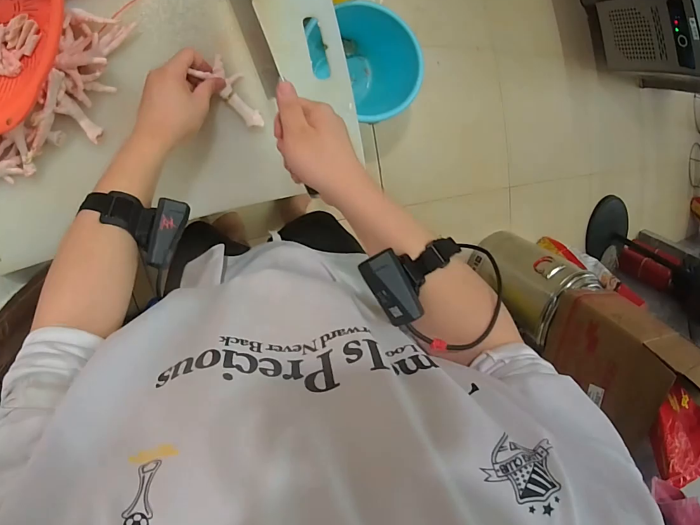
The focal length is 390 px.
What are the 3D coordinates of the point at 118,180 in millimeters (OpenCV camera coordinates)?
(-220, -83, 323)

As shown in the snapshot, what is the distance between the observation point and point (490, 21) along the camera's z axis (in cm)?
137.0

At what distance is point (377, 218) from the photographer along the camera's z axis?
377 millimetres

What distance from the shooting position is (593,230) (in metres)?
1.97

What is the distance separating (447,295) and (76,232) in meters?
0.36

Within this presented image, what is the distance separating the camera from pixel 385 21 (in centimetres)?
98.8

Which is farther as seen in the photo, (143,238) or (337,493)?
(143,238)

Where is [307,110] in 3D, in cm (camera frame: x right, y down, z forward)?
(-3.9, -15.4, 37.3)

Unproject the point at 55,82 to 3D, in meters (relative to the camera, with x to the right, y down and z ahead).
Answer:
(-0.357, -0.239, 0.347)

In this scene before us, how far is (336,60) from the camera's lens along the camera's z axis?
48.9 cm

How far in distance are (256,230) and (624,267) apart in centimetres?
211.8

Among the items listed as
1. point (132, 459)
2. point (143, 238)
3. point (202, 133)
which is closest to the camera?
point (132, 459)

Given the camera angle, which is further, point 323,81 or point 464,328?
point 323,81

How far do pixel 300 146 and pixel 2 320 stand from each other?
1.689 feet

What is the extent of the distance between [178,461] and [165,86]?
14.63 inches

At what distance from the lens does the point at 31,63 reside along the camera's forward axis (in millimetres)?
327

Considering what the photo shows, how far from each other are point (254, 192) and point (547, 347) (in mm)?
1130

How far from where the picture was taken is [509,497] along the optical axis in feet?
0.55

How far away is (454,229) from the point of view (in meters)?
1.65

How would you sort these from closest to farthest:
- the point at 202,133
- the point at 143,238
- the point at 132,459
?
the point at 132,459, the point at 143,238, the point at 202,133

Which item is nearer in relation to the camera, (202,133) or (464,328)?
(464,328)

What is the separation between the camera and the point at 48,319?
26.5 cm

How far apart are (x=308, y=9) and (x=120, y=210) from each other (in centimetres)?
37.9
